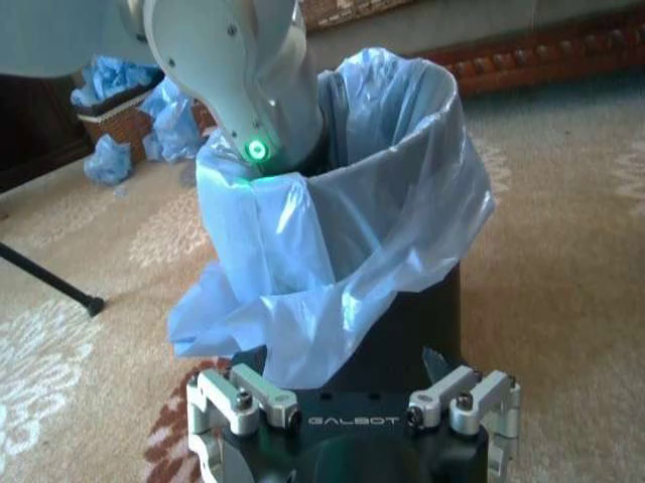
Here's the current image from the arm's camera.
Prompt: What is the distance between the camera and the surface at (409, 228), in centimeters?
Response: 20.9 cm

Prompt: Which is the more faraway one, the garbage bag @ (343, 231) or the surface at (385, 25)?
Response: the surface at (385, 25)

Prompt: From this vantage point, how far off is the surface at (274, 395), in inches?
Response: 5.1 in

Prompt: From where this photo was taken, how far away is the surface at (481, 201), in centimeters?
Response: 22.9 cm

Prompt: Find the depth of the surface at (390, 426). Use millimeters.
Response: 123 mm

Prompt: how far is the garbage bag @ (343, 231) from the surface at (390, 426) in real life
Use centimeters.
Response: 10.2 cm

